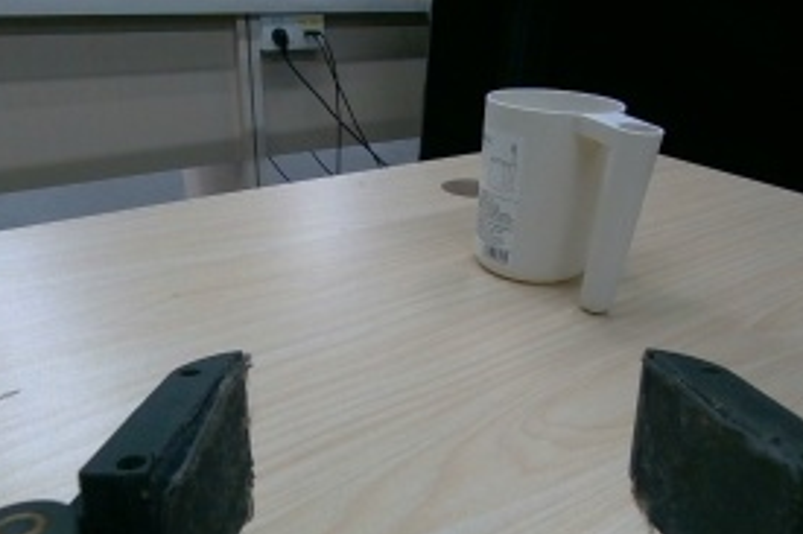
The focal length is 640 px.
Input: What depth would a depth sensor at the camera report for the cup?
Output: 12.8 inches
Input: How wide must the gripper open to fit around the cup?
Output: 3.5 inches
